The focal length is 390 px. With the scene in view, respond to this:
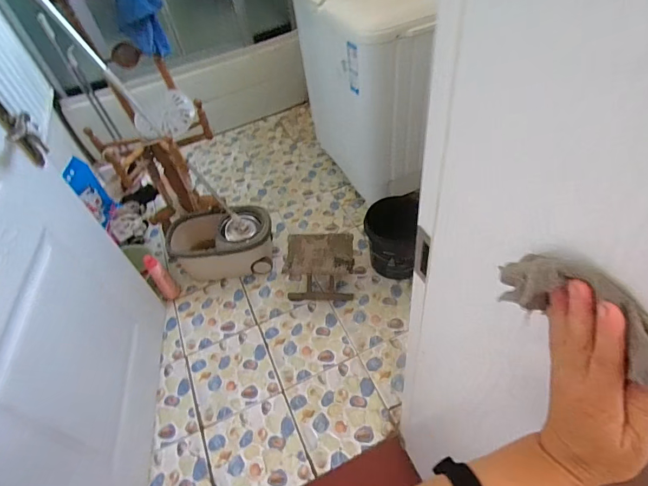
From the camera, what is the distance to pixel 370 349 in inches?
57.21

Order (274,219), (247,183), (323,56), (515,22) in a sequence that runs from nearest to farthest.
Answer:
(515,22) → (323,56) → (274,219) → (247,183)

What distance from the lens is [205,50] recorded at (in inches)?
85.56

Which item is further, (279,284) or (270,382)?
(279,284)

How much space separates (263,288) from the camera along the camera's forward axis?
66.37 inches

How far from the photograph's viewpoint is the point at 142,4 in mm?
1307

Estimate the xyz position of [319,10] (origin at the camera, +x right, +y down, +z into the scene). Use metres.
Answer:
(-0.019, -0.887, 1.496)

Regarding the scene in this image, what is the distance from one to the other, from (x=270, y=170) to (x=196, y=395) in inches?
49.80

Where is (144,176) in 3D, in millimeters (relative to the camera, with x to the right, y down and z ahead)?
(-938, -347, 2027)

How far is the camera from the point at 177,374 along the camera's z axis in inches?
56.70

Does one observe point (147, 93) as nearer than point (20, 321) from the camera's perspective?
No

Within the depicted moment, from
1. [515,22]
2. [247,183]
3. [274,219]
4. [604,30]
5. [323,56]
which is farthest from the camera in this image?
[247,183]

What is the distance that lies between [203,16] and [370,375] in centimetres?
195.3

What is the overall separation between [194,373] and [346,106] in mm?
1226

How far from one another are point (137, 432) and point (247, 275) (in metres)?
0.715

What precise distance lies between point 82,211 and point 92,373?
48.4 centimetres

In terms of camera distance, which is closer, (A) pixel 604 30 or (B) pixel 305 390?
(A) pixel 604 30

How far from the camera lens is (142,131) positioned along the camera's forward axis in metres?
1.491

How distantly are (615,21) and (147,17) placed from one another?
1.357 metres

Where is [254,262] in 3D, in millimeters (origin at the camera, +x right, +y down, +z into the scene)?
(-309, 85, 1713)

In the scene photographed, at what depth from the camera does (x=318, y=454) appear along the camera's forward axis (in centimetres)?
124.1

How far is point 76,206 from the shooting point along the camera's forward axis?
3.831 ft

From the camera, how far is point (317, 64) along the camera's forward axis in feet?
5.604
